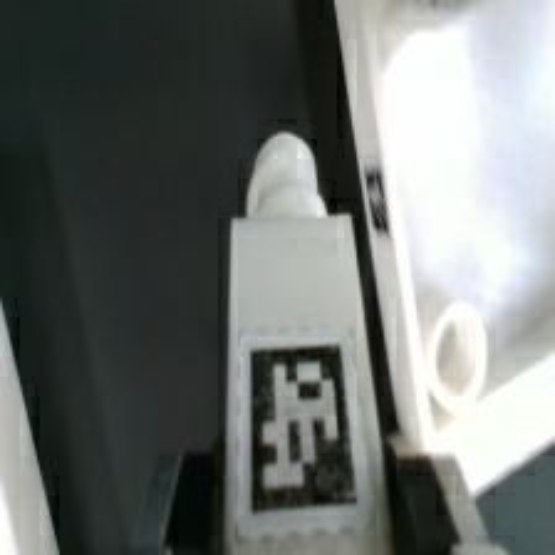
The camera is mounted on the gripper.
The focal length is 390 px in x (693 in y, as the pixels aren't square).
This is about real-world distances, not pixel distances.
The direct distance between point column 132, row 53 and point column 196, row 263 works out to 0.067 m.
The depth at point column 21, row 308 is 0.195 m.
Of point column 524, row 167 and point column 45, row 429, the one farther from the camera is point column 524, row 167.
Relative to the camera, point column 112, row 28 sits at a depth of 0.194 m.
